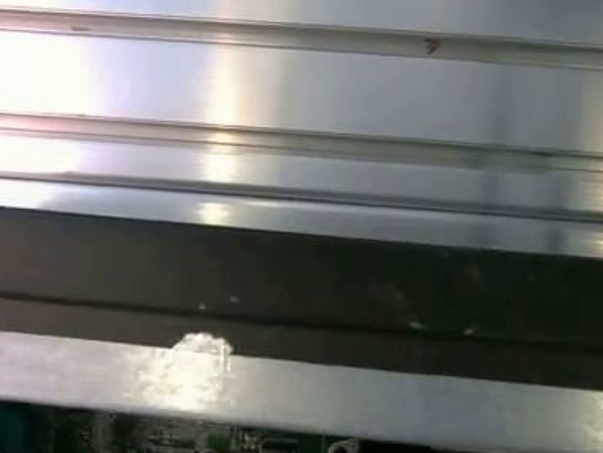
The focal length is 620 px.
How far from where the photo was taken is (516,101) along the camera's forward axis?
9.12 inches

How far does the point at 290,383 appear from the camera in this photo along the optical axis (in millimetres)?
61

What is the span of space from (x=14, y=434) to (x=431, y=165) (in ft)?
0.574

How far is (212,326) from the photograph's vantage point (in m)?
0.062

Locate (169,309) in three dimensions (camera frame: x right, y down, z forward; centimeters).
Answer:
(-1.3, 0.8, 6.3)

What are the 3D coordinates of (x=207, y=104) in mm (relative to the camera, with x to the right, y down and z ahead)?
(-36, -47, 245)

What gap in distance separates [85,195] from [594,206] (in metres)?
0.197

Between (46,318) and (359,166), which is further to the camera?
(359,166)

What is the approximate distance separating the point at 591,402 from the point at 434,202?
18.2 centimetres

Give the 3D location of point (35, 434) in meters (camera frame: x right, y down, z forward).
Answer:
(-0.091, 0.071, 0.219)

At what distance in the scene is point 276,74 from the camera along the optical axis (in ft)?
0.796

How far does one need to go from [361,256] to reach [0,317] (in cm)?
3.6

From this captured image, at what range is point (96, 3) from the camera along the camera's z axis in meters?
0.248

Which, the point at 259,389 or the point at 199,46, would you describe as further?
the point at 199,46

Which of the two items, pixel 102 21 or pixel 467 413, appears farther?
pixel 102 21

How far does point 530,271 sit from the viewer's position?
0.060 m

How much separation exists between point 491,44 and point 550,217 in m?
0.070

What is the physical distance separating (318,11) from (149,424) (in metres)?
0.163

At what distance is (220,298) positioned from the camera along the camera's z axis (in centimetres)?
6.2

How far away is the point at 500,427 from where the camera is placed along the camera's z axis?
59mm

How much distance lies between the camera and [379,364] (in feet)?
0.198
